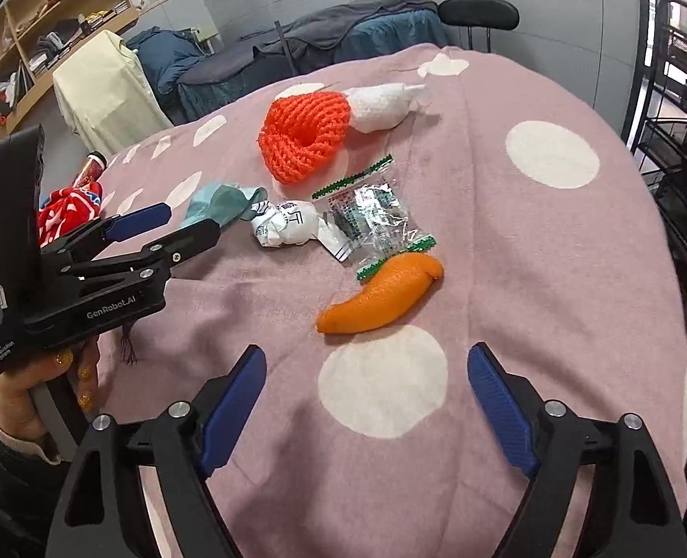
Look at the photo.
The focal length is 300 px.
[request] I'd like the distance from the camera to point (x=161, y=47). Measure in cm. Tell me briefly.
[reply] The distance between the lens and point (x=161, y=47) is 146.8 cm.
[request] Depth-wise, how much farther is point (x=352, y=237) than point (x=431, y=519)? Measure in cm. Tell me briefly.
[reply] The extra depth of point (x=352, y=237) over point (x=431, y=519) is 12.1 cm.
[request] Could you check if point (x=239, y=410) is closer to the camera than 6.3 cm? Write 1 for yes and 0 for no.
[reply] 0
[request] Please report the distance between the lens and point (x=221, y=319). Measure in cm. Tell me briefly.
[reply] Relative to the camera, point (x=221, y=319) sits at a depth of 18.0 cm.
[request] What depth does the camera see point (x=622, y=316) at? Measure in cm. Tell me briefly.
[reply] From the viewpoint of this photo, point (x=622, y=316) is 9.2 cm away.
[request] quick q: point (x=488, y=35) under 60 cm from the cam? Write 1 for yes and 0 for no.
[reply] 0
